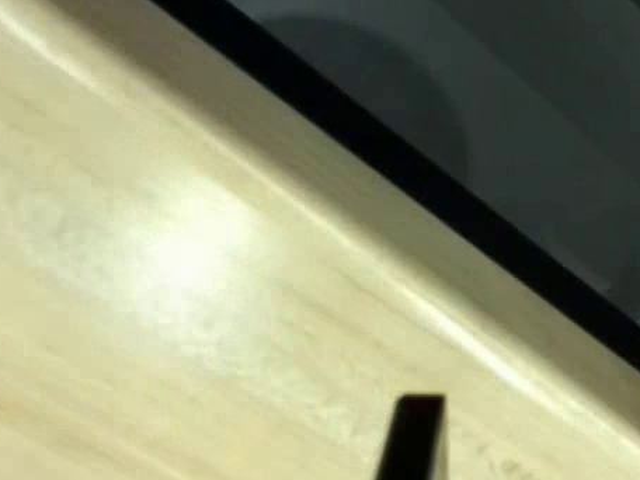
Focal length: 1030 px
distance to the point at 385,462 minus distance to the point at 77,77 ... -105 mm
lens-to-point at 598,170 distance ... 1266 mm
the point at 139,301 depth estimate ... 259 mm
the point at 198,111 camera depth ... 241 mm
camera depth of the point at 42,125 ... 242 mm
